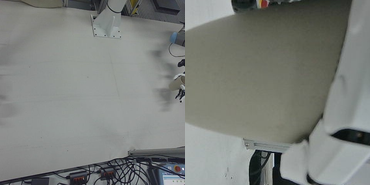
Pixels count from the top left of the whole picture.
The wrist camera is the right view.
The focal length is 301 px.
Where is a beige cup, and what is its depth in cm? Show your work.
Pixel: (258, 74)
Opposite edges: (253, 11), (277, 142)
Size in the image = √((277 − 253)² + (142 − 11)²) = 133 px
True size ≈ 5.5 cm
Distance from the camera = focal length × true size ÷ size in the image = 301 × 5.5 ÷ 133 = 12.4 cm
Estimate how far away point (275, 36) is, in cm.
11.4
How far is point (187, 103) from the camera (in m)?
0.134
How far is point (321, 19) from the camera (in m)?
0.108
